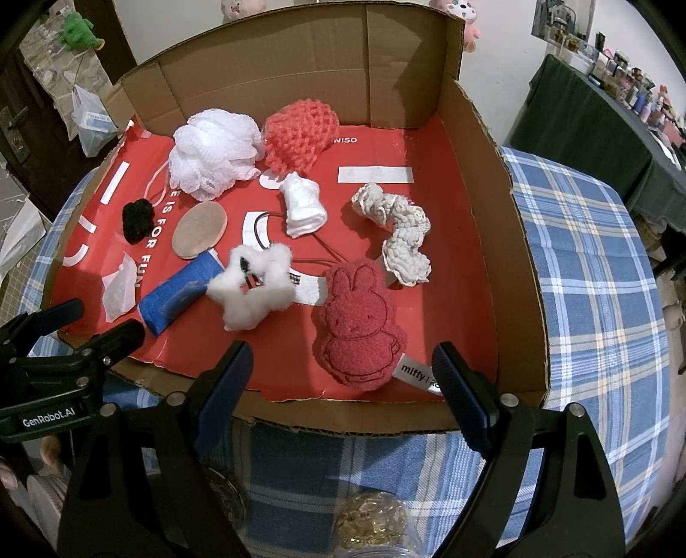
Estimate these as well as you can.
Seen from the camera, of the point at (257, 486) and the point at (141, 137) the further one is the point at (141, 137).
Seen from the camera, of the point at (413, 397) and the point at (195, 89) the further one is the point at (195, 89).
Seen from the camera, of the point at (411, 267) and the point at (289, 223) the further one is the point at (289, 223).
